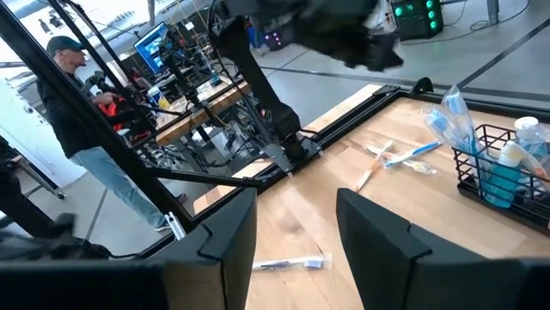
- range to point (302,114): 3.2 m
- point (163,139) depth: 1.9 m
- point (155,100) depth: 2.6 m
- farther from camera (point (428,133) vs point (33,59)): point (428,133)
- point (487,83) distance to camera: 2.1 m
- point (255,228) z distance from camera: 0.1 m
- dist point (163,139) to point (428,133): 1.7 m
